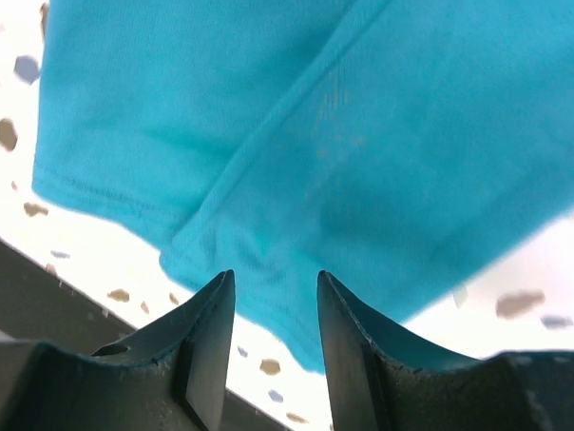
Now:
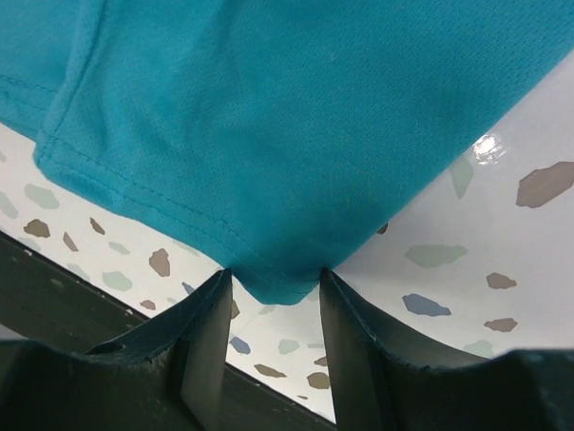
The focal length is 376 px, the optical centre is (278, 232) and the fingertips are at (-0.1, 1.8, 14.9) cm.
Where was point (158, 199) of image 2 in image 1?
[243, 293]
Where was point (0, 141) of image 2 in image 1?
[120, 240]
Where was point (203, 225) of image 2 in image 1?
[272, 313]
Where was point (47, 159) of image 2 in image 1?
[172, 266]
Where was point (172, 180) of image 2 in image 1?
[255, 282]
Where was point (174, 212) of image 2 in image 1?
[251, 303]
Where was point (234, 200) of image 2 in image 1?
[295, 296]
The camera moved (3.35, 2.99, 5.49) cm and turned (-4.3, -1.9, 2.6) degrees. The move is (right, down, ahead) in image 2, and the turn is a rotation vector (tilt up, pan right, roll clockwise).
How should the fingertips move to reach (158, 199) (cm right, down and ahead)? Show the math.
Match in image 1: (243, 293)
Lens distortion: small
With the camera's turn undone = (243, 293) rotated by (4.3, 1.9, -2.6) degrees = (258, 265)
Shift in x = 258 - 158 = 100 px
Pixels from centre = 258 - 278 = -20 px
Depth = (focal length · move right - pixels from centre · move ahead) / shift = (376 · 3.35 - (-20) · 5.49) / 100 = (1259.6 - (-109.8)) / 100 = 1369.4 / 100 = 13.7 cm
Right of the camera = (x - centre x) · depth / focal length = (158 - 278) · 13.7 / 376 = -4.4 cm
Down from the camera = (y - centre y) · depth / focal length = (199 - 232) · 13.7 / 376 = -1.2 cm
Offset = (right, down, depth) - fingertips = (-4.4, -1.2, 13.7) - (-0.1, 1.8, 14.9) = (-4.3, -3.0, -1.2) cm
Is that point where the fingertips would close? no
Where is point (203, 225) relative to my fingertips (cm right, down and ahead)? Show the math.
Match in image 1: (272, 313)
Lens distortion: small
With the camera's turn undone = (272, 313) rotated by (4.3, 1.9, -2.6) degrees = (287, 284)
Shift in x = 287 - 203 = 84 px
Pixels from centre = 287 - 278 = 9 px
Depth = (focal length · move right - pixels from centre · move ahead) / shift = (376 · 3.35 - 9 · 5.49) / 84 = (1259.6 - 49.41) / 84 = 1210.19 / 84 = 14.4 cm
Right of the camera = (x - centre x) · depth / focal length = (203 - 278) · 14.4 / 376 = -2.9 cm
Down from the camera = (y - centre y) · depth / focal length = (225 - 232) · 14.4 / 376 = -0.3 cm
Offset = (right, down, depth) - fingertips = (-2.9, -0.3, 14.4) - (-0.1, 1.8, 14.9) = (-2.8, -2.1, -0.5) cm
Is that point where the fingertips would close? maybe
